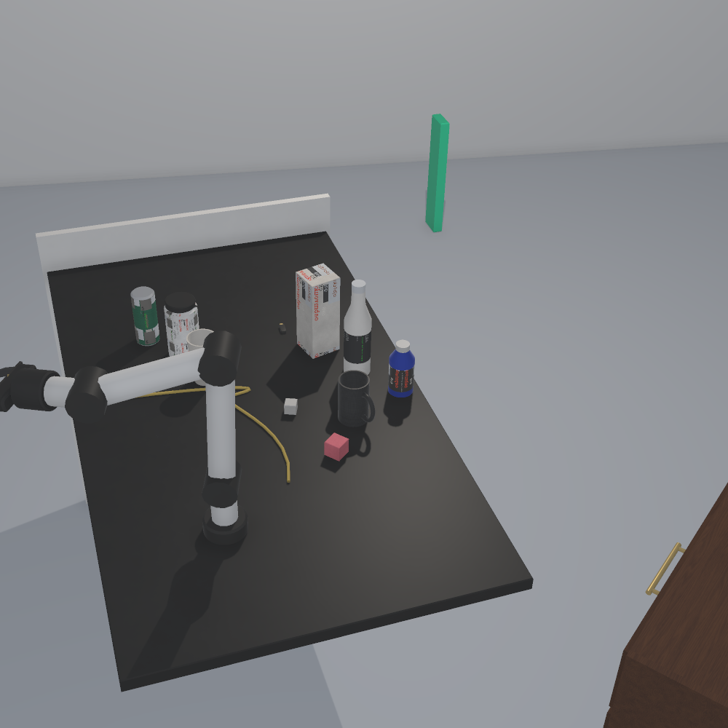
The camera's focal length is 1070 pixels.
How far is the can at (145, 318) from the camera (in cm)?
250.3
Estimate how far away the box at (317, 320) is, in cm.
246.6
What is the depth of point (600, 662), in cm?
277.0
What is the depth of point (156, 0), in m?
4.400
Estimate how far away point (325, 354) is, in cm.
244.6
